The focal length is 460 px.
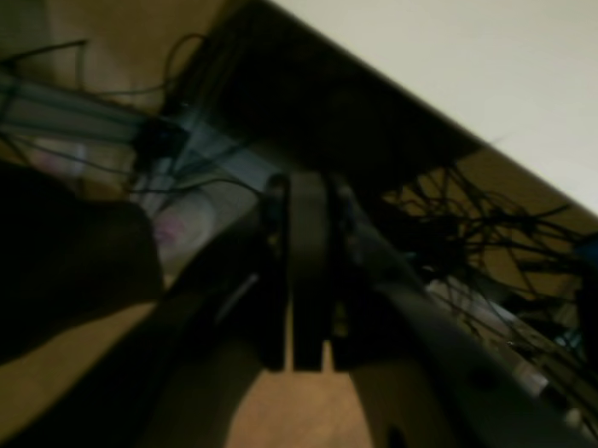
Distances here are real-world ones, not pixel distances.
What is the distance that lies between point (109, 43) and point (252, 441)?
92.9 cm

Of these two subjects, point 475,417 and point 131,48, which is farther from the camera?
point 131,48

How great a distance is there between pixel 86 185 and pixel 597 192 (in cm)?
97.5

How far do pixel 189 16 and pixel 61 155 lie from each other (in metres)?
0.392

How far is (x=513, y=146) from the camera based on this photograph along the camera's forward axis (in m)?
0.194

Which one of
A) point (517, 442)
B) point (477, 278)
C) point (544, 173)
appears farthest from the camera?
point (477, 278)

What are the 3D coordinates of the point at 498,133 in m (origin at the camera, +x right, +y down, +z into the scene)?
(0.084, -0.038, 0.194)

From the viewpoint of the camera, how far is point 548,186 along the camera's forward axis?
0.195 m

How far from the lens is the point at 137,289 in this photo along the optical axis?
73.5cm

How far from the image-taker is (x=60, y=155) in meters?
0.971

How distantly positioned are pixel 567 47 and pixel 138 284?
68.4cm

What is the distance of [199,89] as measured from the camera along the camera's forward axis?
3.077 feet

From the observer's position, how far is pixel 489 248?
0.907 metres

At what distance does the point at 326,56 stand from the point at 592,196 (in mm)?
780

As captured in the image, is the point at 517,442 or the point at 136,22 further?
the point at 136,22

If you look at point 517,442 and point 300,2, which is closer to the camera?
point 517,442

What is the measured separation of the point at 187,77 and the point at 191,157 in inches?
6.79

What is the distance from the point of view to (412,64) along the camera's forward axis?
19.6cm

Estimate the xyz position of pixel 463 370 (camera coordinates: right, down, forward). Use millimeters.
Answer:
(22, 20, 62)

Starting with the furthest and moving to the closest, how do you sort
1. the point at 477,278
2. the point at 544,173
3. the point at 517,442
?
the point at 477,278 > the point at 544,173 > the point at 517,442

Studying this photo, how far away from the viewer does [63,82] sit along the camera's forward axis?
1.000 m

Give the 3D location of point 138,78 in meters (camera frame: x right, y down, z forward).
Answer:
(-0.337, -0.305, 0.977)

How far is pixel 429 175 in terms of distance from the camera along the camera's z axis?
0.907m
